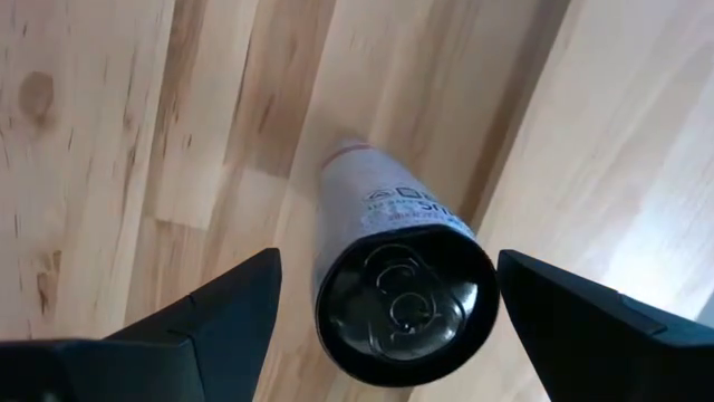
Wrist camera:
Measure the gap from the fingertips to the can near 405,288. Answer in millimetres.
9
